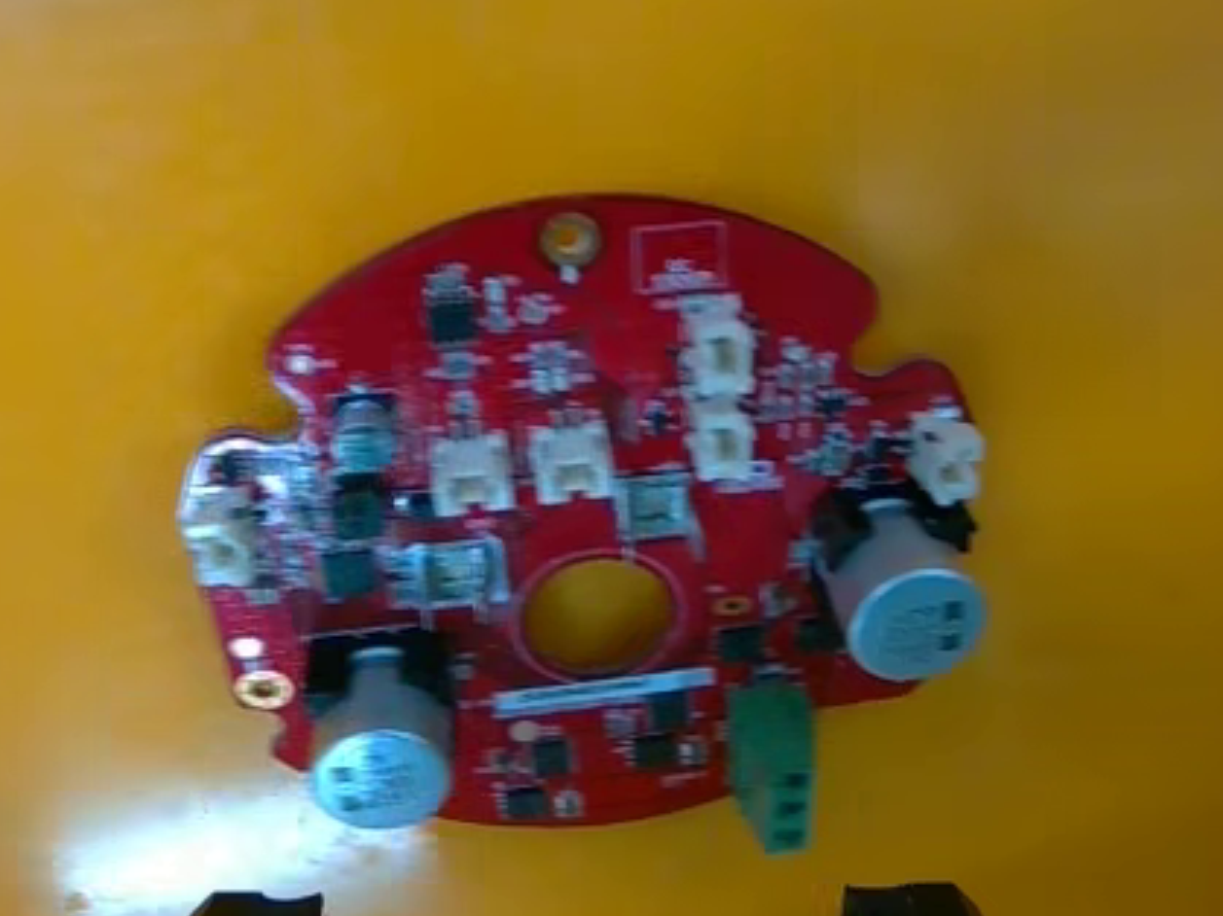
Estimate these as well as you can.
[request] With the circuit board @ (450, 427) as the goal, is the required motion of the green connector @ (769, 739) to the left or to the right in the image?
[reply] Left
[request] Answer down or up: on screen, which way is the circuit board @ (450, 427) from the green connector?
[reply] Up
